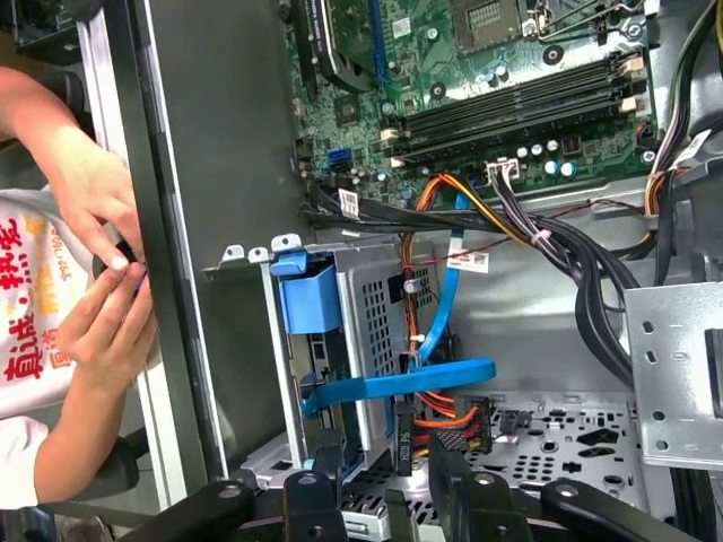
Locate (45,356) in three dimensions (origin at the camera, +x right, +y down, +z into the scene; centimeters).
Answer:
(-48.4, 12.4, 68.6)

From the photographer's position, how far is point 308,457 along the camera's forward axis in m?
0.226

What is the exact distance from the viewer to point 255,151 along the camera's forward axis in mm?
310

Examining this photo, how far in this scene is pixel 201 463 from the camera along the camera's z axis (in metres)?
0.234

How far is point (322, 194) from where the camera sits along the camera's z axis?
295 millimetres

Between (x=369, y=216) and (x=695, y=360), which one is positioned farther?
(x=369, y=216)

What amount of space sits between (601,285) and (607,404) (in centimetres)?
13.1

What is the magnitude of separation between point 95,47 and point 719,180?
590 millimetres

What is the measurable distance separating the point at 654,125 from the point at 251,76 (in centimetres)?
26.0

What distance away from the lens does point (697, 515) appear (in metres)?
0.158

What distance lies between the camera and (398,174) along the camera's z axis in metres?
0.331

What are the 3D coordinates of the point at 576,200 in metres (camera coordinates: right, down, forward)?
(0.139, -0.048, 0.284)

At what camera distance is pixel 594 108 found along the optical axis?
24.9cm

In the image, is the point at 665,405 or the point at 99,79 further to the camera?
the point at 99,79

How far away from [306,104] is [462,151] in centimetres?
13.9

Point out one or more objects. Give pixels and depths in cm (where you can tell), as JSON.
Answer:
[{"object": "flat blue cable", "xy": [395, 384]}, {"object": "black plug", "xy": [403, 436], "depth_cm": 16.6}]

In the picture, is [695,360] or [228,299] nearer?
[695,360]

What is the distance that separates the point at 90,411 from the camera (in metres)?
0.532
